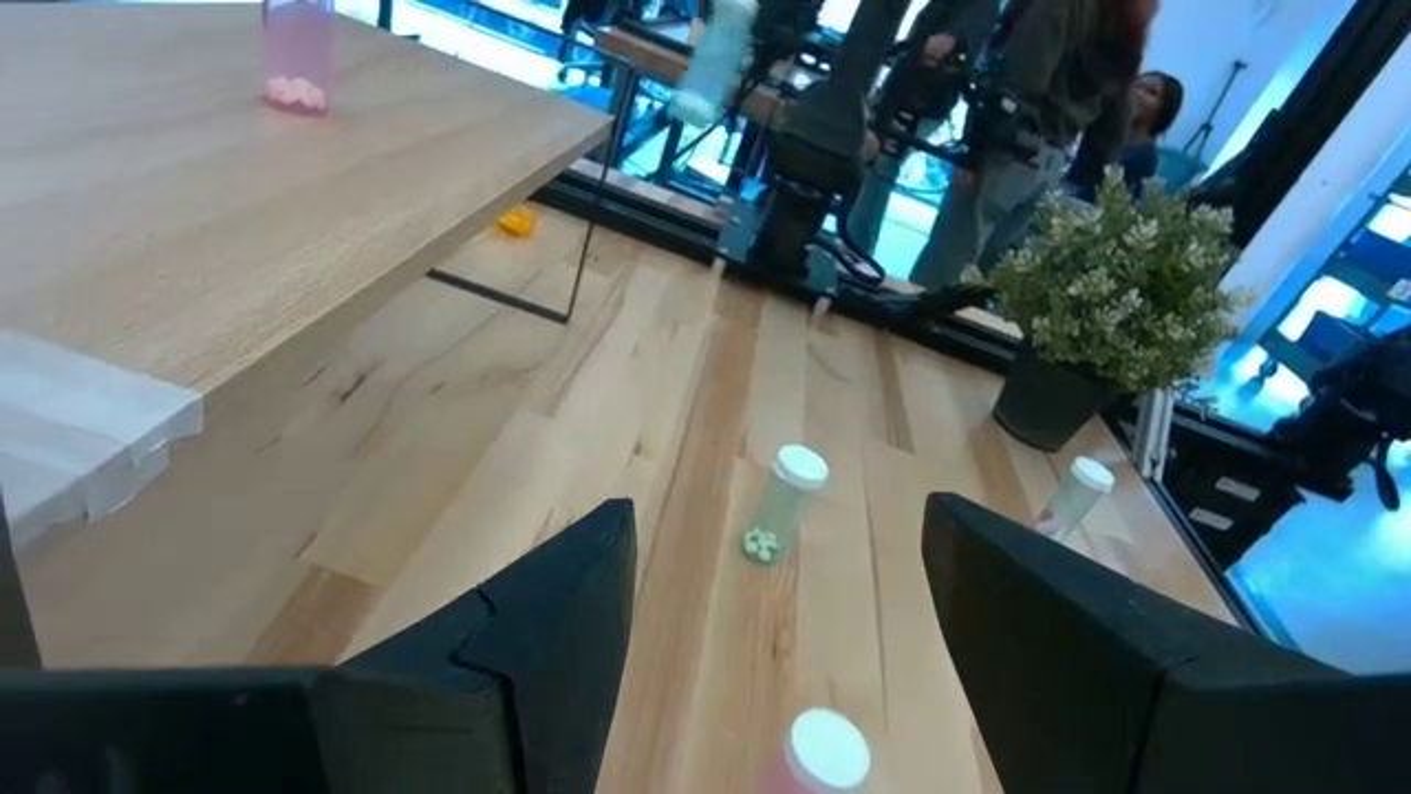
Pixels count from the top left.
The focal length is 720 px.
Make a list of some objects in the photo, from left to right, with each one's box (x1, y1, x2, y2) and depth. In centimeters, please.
small wooden table: [0, 4, 608, 459]; 18.3 cm
clear pill bottle: [262, 0, 335, 117]; 25.7 cm
yellow object: [498, 205, 538, 236]; 62.4 cm
clear pill bottle: [741, 446, 829, 565]; 34.8 cm
potted plant: [990, 170, 1239, 452]; 50.0 cm
clear pill bottle: [1034, 457, 1116, 540]; 45.9 cm

